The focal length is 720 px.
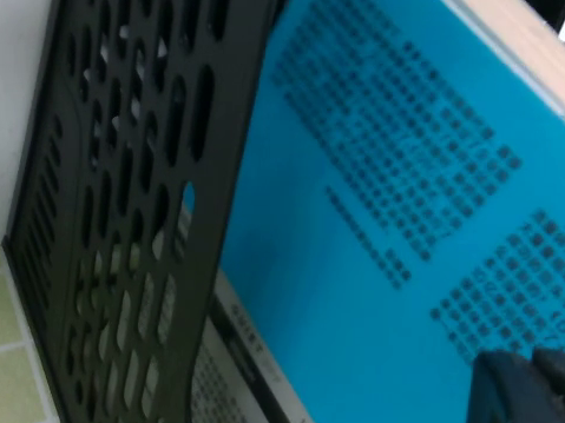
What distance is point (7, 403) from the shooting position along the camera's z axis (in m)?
0.339

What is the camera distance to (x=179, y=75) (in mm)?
202

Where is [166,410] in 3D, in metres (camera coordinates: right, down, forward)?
(-0.039, 0.068, 0.244)

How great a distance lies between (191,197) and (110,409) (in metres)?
0.131

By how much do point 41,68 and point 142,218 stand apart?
9.9 cm

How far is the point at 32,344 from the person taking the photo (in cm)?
36.3

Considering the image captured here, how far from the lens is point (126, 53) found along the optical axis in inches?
9.23

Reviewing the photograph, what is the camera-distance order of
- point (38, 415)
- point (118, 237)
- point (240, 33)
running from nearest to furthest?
point (240, 33)
point (118, 237)
point (38, 415)

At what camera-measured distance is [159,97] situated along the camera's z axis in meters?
0.211

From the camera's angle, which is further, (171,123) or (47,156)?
(47,156)

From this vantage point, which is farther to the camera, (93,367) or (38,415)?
(38,415)

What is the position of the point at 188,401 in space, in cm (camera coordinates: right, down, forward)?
(-3.1, 6.2, 23.1)

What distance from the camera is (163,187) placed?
0.222m

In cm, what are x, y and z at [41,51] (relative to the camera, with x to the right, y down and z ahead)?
(-10.1, -6.7, 29.9)

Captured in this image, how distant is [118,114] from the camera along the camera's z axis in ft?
0.810

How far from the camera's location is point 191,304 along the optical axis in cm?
21.3

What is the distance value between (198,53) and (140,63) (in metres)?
0.041

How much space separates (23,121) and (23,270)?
0.276ft

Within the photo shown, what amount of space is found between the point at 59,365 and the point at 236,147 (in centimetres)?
20.5

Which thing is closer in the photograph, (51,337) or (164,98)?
(164,98)

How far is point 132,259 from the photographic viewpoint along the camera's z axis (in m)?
0.251

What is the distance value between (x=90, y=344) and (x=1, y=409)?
0.072m

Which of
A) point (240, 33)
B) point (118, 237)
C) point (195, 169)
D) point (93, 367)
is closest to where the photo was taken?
point (240, 33)
